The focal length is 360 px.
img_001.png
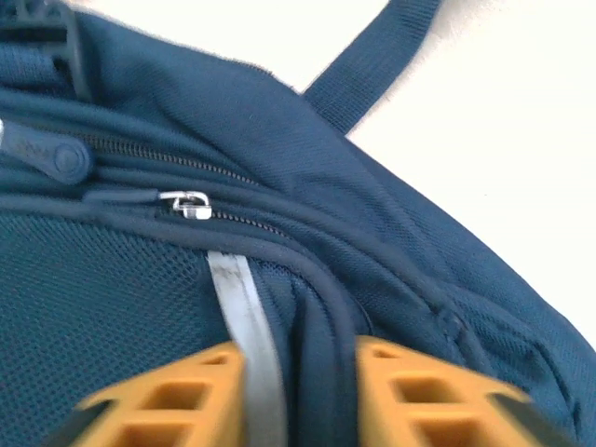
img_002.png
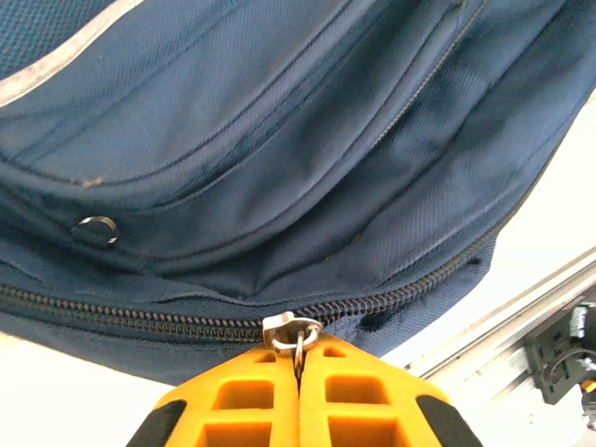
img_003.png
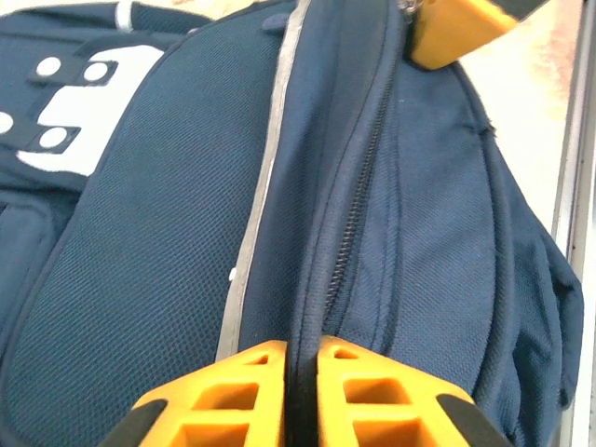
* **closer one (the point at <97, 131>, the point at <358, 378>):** The point at <358, 378>
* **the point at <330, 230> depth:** 8.8 centimetres
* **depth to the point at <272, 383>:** 6.9 centimetres
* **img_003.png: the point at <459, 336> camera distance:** 11.9 centimetres
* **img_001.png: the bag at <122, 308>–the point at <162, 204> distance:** 3.0 centimetres
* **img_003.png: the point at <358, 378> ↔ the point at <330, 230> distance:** 3.4 centimetres
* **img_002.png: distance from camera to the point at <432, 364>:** 29.4 centimetres
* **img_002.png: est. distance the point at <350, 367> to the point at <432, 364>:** 25.8 centimetres
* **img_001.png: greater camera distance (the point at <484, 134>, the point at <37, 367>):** The point at <484, 134>
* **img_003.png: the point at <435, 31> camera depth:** 15.8 centimetres
